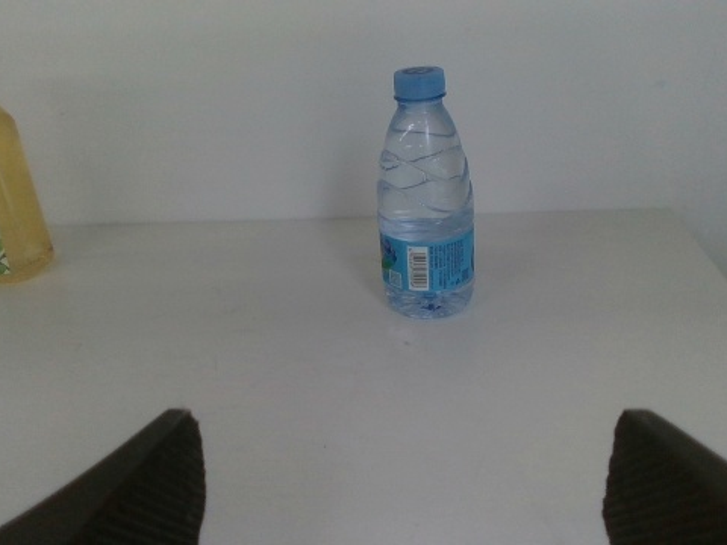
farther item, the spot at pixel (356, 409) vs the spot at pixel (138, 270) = the spot at pixel (138, 270)
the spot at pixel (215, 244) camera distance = 63 centimeters
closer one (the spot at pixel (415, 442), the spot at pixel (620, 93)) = the spot at pixel (415, 442)
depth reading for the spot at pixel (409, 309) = 49 centimeters
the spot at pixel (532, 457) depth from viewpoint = 36 centimeters
